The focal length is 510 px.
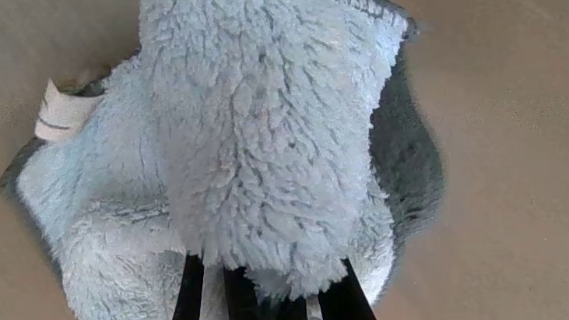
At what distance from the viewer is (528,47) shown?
22.8cm

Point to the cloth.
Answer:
(253, 118)

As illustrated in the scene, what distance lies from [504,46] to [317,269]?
0.550ft

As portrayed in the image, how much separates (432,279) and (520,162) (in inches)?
2.41

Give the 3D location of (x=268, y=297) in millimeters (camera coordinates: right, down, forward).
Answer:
(-3, 26, 95)

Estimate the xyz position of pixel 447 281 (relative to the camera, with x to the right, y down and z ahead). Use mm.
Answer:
(69, 53, 224)

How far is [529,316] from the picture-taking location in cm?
23.4

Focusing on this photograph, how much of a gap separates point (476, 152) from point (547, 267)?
0.063 m

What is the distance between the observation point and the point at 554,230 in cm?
23.5

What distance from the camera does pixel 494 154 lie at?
225 millimetres

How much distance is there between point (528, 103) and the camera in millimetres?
229

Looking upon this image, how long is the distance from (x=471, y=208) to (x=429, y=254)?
2.6 centimetres

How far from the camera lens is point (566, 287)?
0.239 meters

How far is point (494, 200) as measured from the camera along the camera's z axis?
0.226 m

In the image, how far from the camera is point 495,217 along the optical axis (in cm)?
22.6
